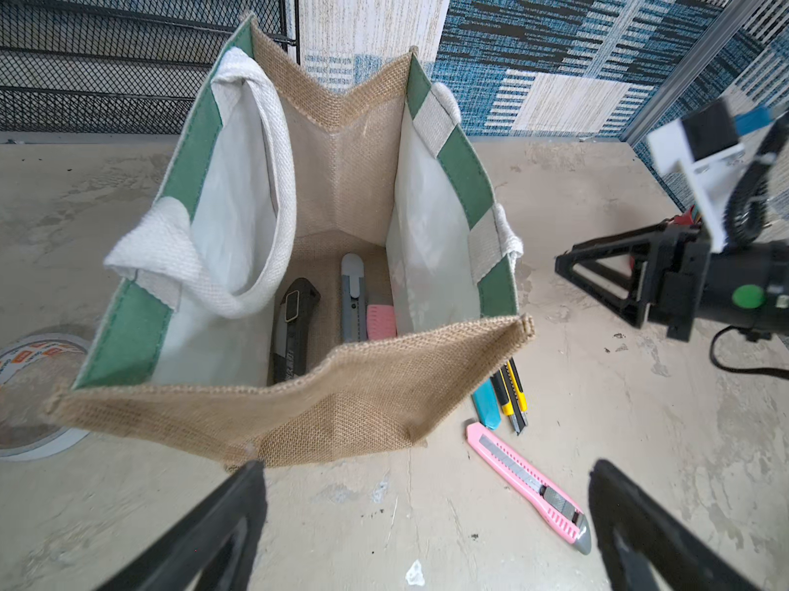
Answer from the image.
Before grasping the pink-grip knife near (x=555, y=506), what lateral and vertical alignment move is needed? Use a full sentence. Answer: The lateral and vertical move bringing the gripper in line with the pink-grip knife is 13.3 cm right and 26.1 cm down.
fingertips to the pink-grip knife, forward component along the gripper's pointing direction only? Use a full sentence. Answer: Looking down the gripper's axis, the fingertips are behind the pink-grip knife by 15.0 cm.
